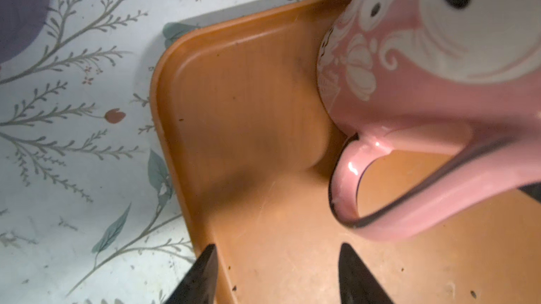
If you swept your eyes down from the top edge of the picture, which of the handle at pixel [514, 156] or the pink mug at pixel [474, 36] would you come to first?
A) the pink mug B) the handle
A) the pink mug
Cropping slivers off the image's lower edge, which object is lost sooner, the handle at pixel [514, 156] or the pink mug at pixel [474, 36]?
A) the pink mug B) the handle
B) the handle
